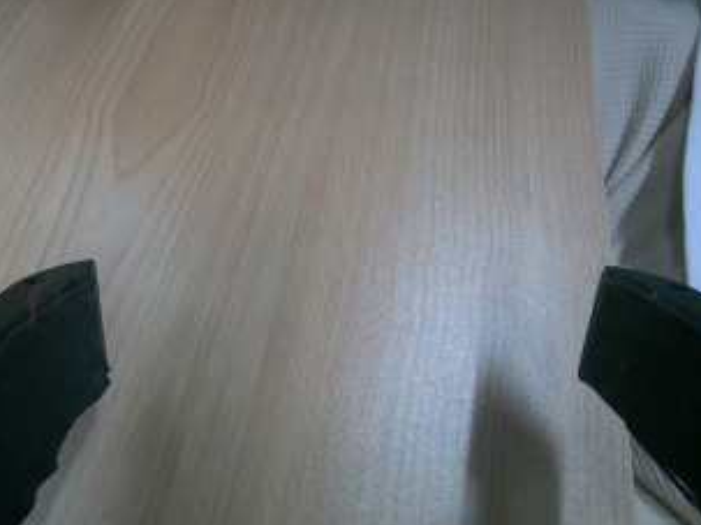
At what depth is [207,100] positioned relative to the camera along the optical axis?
0.143 metres

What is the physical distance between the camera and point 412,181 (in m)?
0.138

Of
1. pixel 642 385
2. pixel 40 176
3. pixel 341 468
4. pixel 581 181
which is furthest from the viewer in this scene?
pixel 581 181

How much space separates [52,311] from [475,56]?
0.146 metres

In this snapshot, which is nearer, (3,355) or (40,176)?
(3,355)

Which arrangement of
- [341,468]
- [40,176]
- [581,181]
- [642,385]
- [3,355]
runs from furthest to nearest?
[581,181]
[40,176]
[341,468]
[642,385]
[3,355]

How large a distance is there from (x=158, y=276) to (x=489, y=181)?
9.1 cm

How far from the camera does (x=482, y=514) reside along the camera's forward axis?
101 millimetres

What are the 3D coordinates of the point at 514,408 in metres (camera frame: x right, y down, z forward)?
(0.035, 0.032, 0.113)

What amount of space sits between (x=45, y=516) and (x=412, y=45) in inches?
6.32

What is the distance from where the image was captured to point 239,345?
11.0cm

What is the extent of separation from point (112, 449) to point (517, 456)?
0.083 meters

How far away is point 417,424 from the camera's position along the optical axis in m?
0.108

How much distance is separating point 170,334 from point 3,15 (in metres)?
0.127

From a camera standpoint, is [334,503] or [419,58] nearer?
[334,503]

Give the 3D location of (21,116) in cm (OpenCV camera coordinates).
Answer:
(-9.3, -4.1, 13.3)

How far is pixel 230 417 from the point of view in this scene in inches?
4.05

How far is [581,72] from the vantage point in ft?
0.549

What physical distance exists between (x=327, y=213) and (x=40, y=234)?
7.2cm

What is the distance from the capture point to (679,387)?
2.95 inches

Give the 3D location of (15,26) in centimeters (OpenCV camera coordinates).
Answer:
(-10.7, -7.5, 14.9)

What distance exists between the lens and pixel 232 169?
13.3 centimetres

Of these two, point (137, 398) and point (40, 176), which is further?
point (40, 176)
